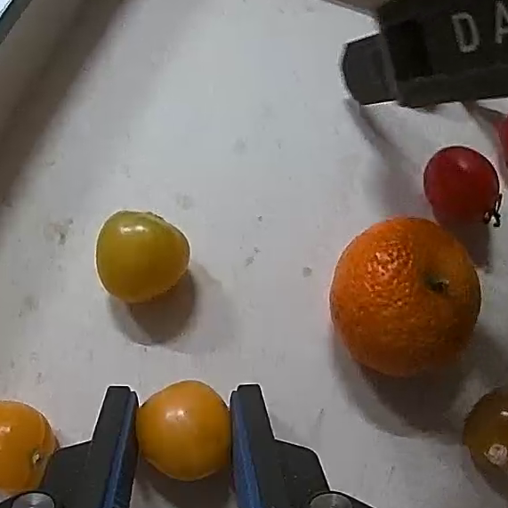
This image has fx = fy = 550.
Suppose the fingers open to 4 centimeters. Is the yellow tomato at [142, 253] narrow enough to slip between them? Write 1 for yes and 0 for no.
1
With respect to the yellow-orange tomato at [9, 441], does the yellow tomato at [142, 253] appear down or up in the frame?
up
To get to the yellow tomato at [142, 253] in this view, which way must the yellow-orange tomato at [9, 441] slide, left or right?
right
